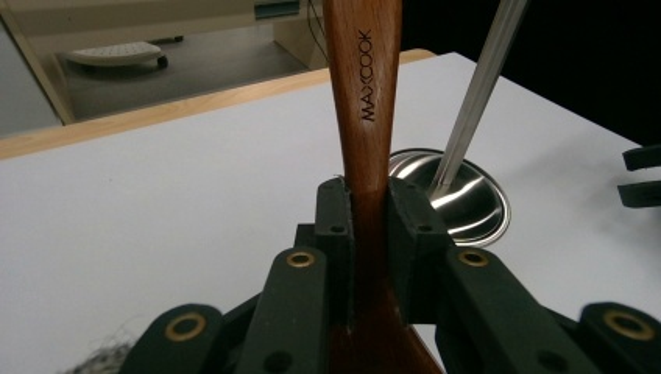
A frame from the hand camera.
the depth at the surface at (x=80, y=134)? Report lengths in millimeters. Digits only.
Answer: 395
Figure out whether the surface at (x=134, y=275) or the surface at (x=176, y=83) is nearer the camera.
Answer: surface at (x=134, y=275)
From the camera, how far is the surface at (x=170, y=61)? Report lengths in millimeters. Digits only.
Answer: 1722
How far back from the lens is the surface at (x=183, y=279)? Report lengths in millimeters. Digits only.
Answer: 262
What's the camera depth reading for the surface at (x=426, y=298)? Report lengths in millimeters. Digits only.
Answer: 79
